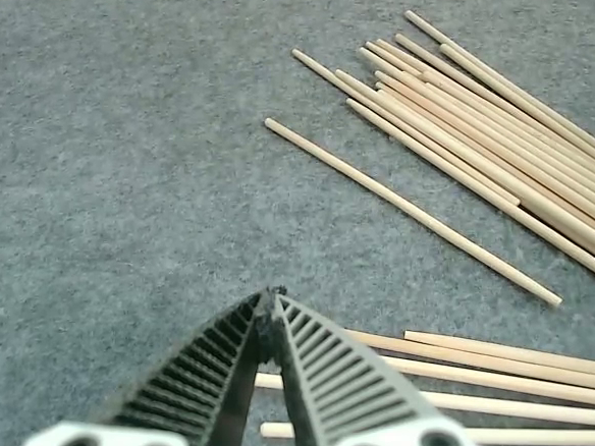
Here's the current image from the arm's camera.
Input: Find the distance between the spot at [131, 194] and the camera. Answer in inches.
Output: 10.9 inches
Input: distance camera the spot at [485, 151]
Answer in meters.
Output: 0.268 meters
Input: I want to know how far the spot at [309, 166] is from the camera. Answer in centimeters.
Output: 27.9 centimeters
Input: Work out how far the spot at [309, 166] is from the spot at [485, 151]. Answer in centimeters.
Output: 10.2 centimeters
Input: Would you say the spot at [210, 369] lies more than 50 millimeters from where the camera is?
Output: Yep
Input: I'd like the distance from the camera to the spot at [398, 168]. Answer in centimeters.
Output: 27.2 centimeters
